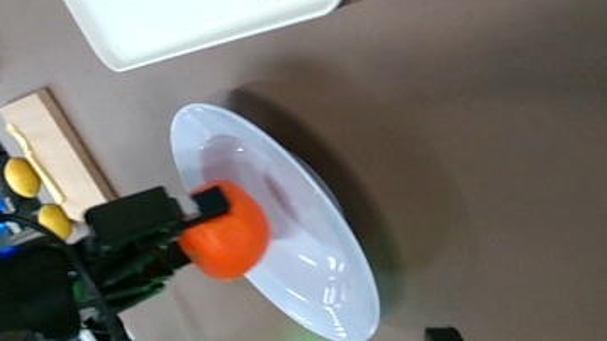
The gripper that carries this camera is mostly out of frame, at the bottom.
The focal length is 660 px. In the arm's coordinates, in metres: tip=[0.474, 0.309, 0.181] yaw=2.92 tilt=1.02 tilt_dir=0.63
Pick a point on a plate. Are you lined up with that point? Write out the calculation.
Plate: at (314, 273)
Where the gripper would land, going straight down: (585, 19)
Offset right in the image ≈ -0.111 m
Offset up in the image ≈ -0.319 m
Image right, in the arm's axes = (cos(yaw), sin(yaw)) = (cos(2.92), sin(2.92)) = (-0.976, 0.220)
Image up, in the arm's axes = (-sin(yaw), cos(yaw)) = (-0.220, -0.976)
Move = offset right × image right + offset up × image up = -0.111 × (-0.976, 0.220) + (-0.319) × (-0.220, -0.976) = (0.179, 0.287) m
Target = tip + move = (0.474, 0.309) + (0.179, 0.287) = (0.653, 0.596) m
Distance to move = √(0.179² + 0.287²) = 0.338 m
Lined up (within 0.02 m)? 0.338 ≥ 0.02, so no
